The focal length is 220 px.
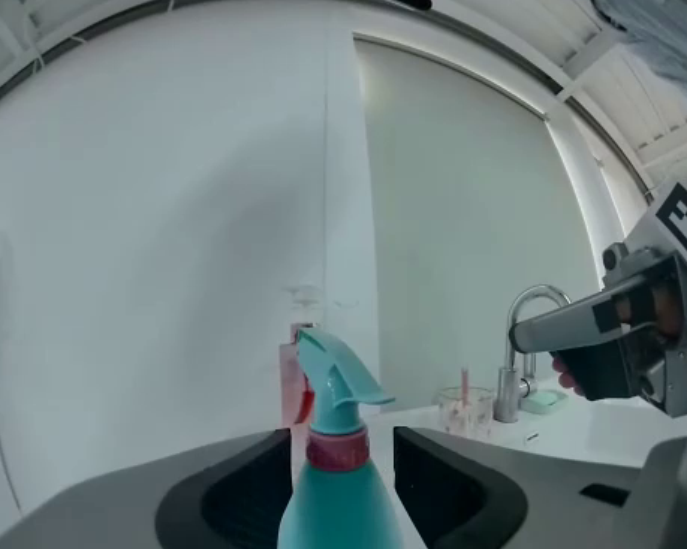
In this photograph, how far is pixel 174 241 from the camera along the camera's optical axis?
363 mm

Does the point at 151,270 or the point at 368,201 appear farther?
the point at 368,201

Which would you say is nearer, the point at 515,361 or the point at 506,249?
the point at 515,361

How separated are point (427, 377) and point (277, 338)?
1.435ft

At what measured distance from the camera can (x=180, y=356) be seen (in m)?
0.310

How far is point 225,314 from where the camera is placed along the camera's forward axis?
34.4 cm

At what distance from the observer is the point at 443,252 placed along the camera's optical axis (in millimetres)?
679

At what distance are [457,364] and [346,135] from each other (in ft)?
2.231

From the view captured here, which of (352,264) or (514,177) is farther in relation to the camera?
(514,177)

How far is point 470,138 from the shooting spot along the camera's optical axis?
0.891 m

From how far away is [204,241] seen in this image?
37.3 centimetres

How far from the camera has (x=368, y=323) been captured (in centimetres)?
38.6

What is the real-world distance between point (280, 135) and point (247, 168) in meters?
0.115

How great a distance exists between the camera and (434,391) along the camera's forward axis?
0.547 metres

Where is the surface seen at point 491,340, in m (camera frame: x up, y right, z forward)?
(-0.201, 0.489, 0.637)

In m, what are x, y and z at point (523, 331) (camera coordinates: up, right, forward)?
(-0.041, 0.146, 0.150)

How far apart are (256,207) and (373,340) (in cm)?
32.5
